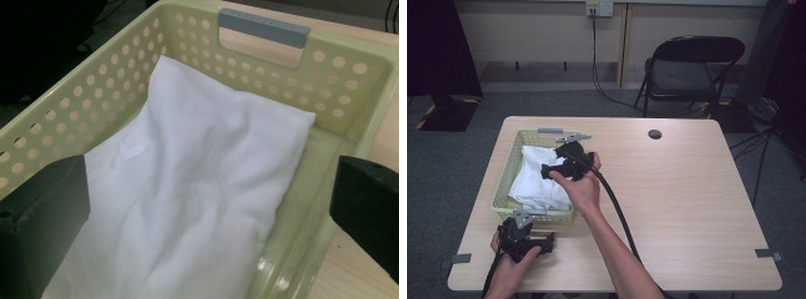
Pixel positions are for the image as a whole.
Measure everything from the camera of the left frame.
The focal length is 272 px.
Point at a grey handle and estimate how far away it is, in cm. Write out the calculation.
Location: (263, 26)
Edges: (218, 16), (305, 38)
Span in the image = √((305 - 218)² + (38 - 16)²) = 90 px
Actual span ≈ 7.8 cm
Distance from the camera = focal length · actual span / span in the image = 272 · 7.8 / 90 = 23.6 cm
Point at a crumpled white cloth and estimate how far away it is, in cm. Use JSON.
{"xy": [189, 200], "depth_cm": 18.0}
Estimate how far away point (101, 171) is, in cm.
23.2
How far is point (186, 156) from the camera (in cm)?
18.7
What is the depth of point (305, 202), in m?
0.212
